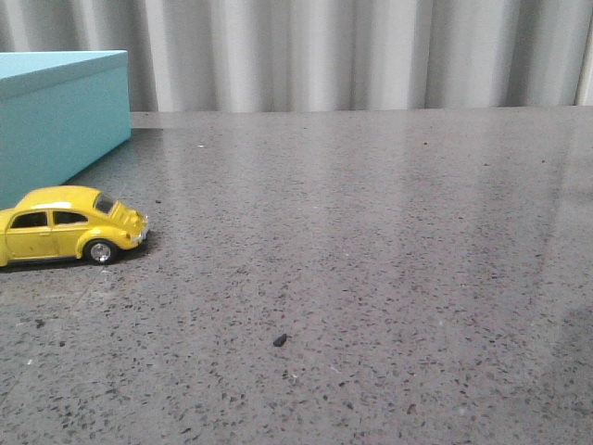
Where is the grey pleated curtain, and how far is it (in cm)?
(183, 55), 71.8 cm
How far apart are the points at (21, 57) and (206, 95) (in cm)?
29.4
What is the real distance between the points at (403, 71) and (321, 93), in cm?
12.9
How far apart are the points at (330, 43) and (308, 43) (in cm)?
3.5
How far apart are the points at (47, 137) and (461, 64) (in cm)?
61.2
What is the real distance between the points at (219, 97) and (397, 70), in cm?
30.8
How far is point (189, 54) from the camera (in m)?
0.726
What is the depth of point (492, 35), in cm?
68.1
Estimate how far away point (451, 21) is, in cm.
72.7
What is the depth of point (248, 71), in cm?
70.0
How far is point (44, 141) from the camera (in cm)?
37.8
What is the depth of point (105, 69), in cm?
48.3
